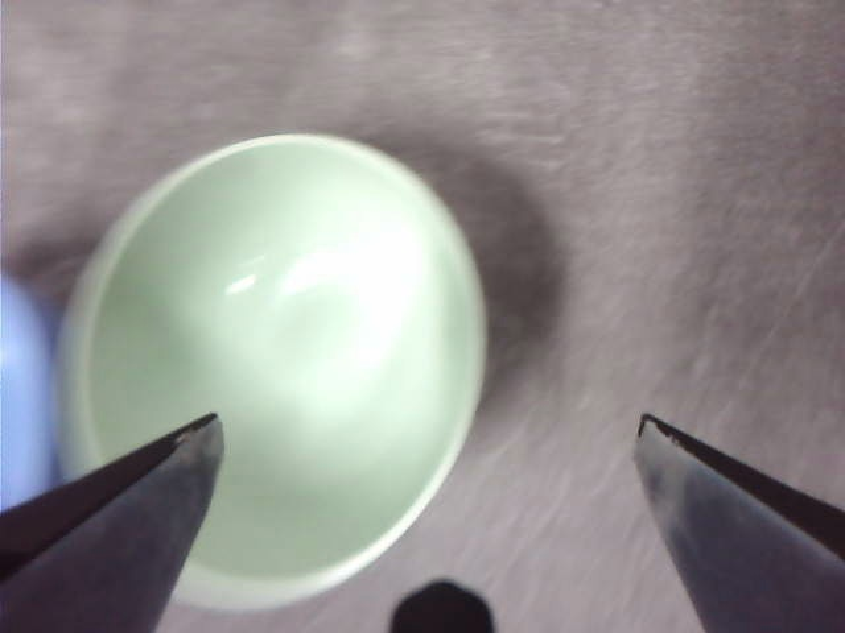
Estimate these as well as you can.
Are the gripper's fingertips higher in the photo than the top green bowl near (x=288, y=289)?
No.
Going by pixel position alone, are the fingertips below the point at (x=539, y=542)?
No.
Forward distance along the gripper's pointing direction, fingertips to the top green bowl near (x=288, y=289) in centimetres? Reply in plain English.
9.7 centimetres ahead.
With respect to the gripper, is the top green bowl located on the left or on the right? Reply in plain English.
It's left for the top green bowl.
